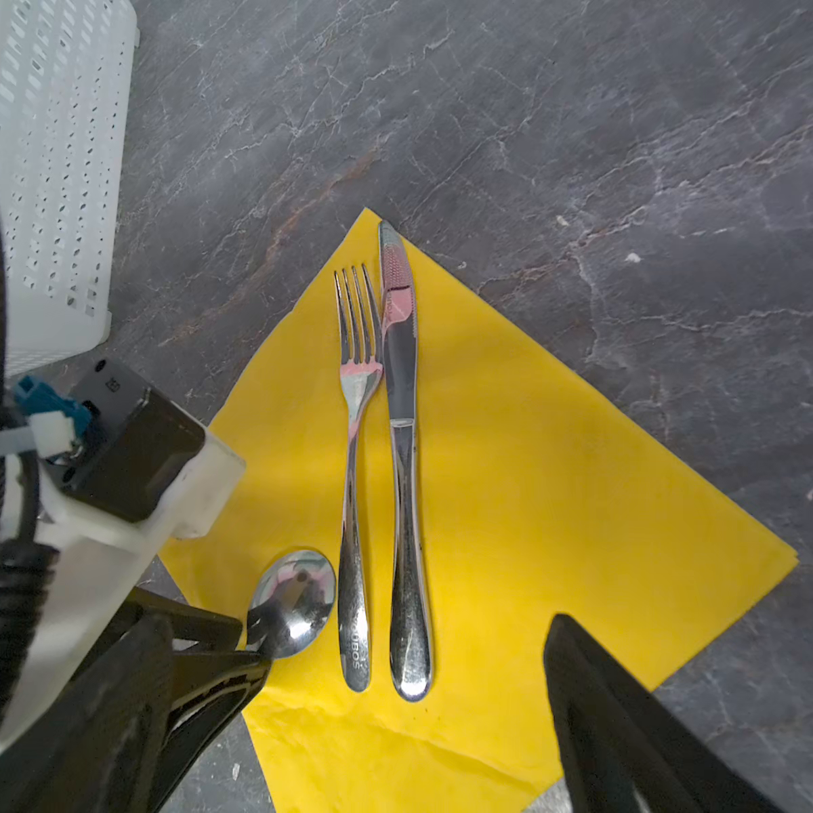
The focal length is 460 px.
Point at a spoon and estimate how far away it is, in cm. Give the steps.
Position in the image: (294, 597)
Edges: (270, 657), (312, 551)
Apparent size = √((312 - 270)² + (657 - 551)²) = 114 px
Physical size ≈ 4.8 cm
Distance = focal length × physical size / apparent size = 460 × 4.8 / 114 = 19.4 cm
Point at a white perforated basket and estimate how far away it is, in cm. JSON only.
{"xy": [36, 60], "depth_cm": 27.9}
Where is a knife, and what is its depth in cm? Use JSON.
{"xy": [411, 628], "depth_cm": 17.5}
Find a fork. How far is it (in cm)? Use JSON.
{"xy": [357, 323], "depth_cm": 21.5}
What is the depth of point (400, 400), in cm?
19.6
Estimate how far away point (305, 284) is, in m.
0.240
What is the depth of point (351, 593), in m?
0.191
